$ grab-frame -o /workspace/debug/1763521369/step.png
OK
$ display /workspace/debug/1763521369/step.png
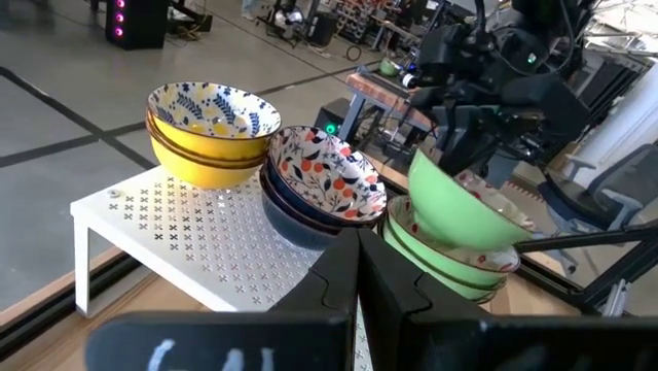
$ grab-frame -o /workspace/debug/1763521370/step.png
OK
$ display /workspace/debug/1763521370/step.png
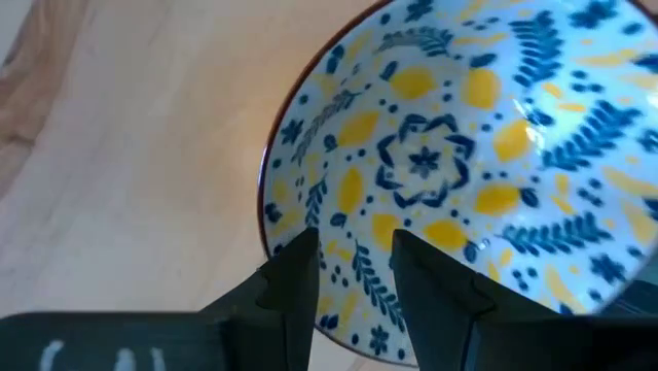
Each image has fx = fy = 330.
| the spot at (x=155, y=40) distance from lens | 0.1 m |
